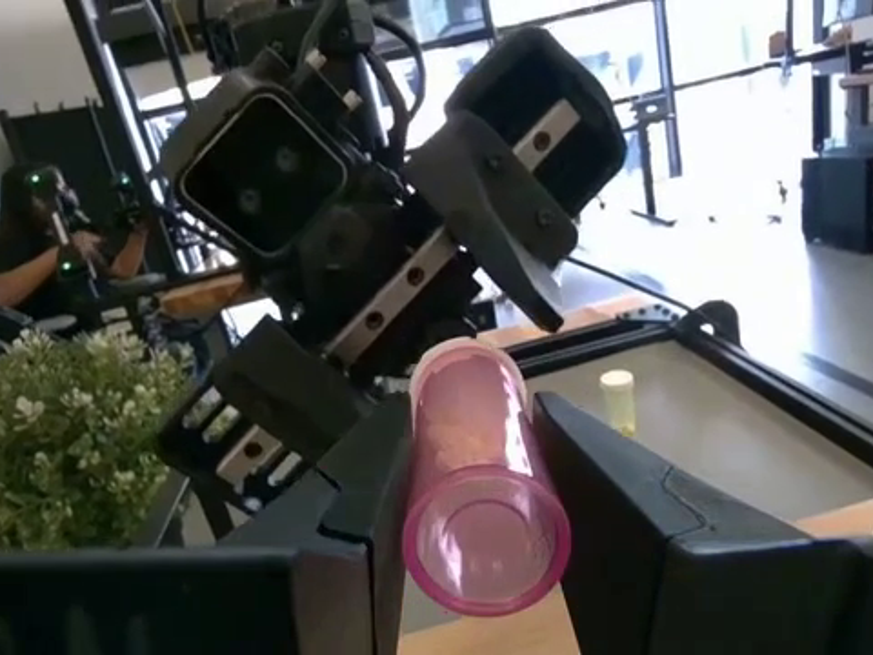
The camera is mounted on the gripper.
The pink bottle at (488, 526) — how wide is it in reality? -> 1.8 cm
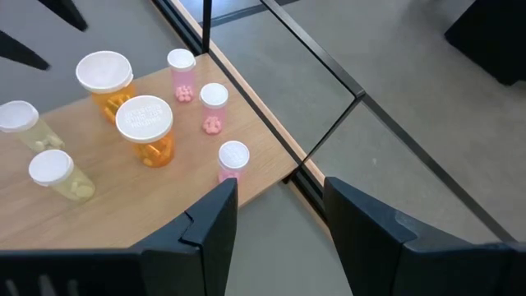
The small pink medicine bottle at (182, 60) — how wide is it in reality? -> 2.2 cm
